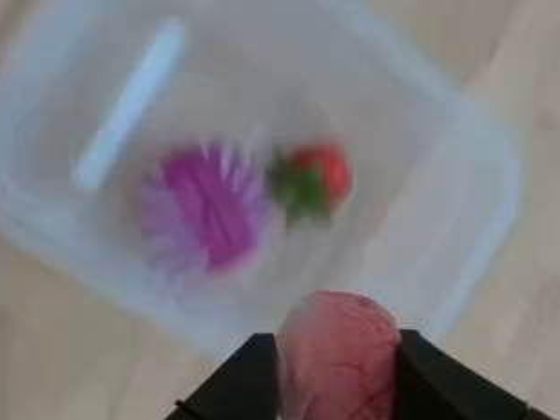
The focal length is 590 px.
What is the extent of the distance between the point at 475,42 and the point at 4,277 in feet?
0.841

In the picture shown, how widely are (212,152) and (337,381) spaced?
0.156 meters

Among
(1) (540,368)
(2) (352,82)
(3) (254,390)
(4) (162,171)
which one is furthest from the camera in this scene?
(1) (540,368)

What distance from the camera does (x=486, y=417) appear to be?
69 mm

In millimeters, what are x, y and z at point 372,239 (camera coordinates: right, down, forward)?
(47, 16, 302)

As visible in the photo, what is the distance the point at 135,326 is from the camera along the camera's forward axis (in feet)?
0.875

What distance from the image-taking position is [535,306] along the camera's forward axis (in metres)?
0.339

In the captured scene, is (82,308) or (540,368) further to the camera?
(540,368)

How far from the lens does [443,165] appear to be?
31.1 centimetres

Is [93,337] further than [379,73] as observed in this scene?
No

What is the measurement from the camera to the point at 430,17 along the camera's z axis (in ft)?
0.987

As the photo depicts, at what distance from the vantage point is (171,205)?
225 millimetres

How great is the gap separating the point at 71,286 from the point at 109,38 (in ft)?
0.357

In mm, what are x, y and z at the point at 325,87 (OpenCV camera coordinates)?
(22, -58, 286)

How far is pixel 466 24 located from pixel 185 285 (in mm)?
194

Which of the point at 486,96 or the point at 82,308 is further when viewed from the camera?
the point at 486,96

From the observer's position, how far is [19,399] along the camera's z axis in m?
0.253

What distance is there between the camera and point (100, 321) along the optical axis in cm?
26.2

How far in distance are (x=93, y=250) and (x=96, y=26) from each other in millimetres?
96

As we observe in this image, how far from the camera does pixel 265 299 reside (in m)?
0.286

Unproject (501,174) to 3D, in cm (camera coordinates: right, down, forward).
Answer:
(12.1, -1.9, 32.3)

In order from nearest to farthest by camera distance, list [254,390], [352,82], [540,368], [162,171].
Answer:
[254,390]
[162,171]
[352,82]
[540,368]

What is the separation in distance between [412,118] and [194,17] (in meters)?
0.118
